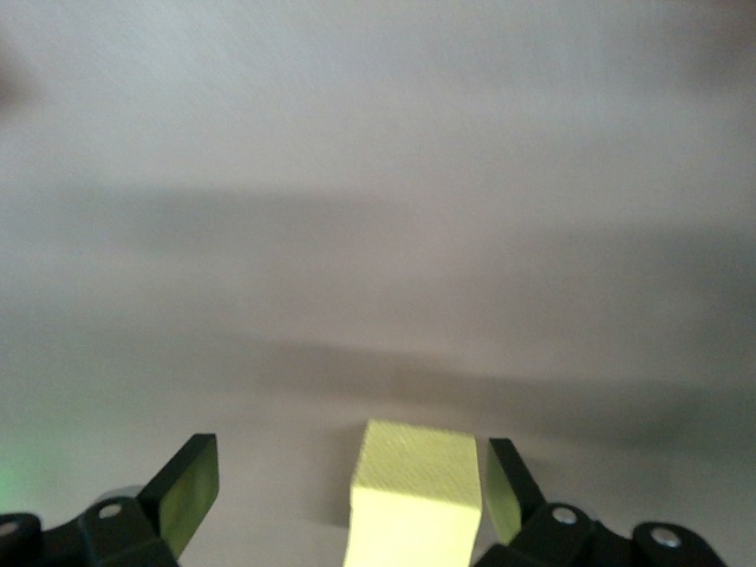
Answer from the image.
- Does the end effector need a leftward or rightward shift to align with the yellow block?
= right
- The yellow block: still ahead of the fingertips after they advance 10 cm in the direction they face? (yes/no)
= No.
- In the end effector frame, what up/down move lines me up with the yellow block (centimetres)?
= 3.3 down
